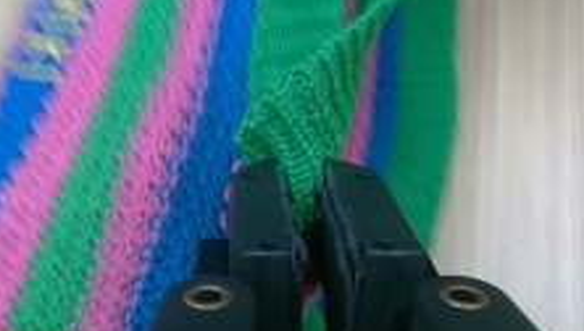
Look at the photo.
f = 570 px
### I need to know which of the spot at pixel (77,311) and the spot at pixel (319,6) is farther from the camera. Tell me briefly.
I'd go with the spot at pixel (319,6).

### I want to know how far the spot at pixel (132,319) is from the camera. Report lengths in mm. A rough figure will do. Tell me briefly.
Estimated at 109 millimeters.

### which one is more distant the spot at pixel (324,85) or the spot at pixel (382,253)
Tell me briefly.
The spot at pixel (324,85) is more distant.

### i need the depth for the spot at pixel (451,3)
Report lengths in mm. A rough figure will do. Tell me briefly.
The depth is 182 millimeters.

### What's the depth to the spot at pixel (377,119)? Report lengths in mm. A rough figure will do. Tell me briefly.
It's about 161 millimeters away.

